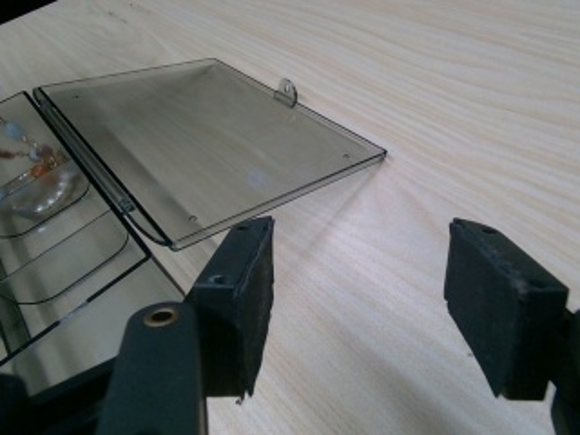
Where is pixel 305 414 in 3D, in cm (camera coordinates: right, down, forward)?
(0.6, 7.1, 14.1)

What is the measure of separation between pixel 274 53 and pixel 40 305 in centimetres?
23.2

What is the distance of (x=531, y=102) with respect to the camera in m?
0.215

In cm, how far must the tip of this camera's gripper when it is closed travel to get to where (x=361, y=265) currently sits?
6.6

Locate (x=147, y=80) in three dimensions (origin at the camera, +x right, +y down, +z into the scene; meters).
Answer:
(-0.113, -0.110, 0.325)

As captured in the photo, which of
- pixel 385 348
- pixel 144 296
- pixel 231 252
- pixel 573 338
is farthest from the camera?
pixel 144 296

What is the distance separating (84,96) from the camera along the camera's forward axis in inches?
12.96

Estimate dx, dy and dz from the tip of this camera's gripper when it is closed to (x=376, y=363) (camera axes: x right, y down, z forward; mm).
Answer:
(14, 49, 35)

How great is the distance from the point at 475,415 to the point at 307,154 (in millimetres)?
153

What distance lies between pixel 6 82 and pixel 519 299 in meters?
0.452

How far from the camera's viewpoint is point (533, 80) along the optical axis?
226mm

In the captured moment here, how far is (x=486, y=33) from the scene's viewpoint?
269mm

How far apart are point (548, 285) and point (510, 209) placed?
124 mm

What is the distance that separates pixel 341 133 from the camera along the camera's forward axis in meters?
0.233

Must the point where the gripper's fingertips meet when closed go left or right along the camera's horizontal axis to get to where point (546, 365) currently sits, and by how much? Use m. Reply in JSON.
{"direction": "right", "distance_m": 0.029}

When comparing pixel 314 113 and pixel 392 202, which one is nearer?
pixel 392 202

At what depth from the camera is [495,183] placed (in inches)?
7.29

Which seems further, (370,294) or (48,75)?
(48,75)

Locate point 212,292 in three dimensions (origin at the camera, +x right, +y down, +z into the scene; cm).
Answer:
(-1.4, 1.3, 7.2)

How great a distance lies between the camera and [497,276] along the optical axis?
7.3 centimetres

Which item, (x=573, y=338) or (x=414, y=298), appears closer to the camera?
(x=573, y=338)

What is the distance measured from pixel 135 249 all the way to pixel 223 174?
63mm

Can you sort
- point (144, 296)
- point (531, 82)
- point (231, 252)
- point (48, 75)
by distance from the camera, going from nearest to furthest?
1. point (231, 252)
2. point (144, 296)
3. point (531, 82)
4. point (48, 75)

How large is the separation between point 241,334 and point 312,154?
6.51 inches

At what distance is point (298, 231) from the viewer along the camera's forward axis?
19.4cm

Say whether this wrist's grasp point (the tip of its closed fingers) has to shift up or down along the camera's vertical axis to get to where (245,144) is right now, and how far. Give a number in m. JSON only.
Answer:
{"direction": "up", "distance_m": 0.052}

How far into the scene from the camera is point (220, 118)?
27.0 cm
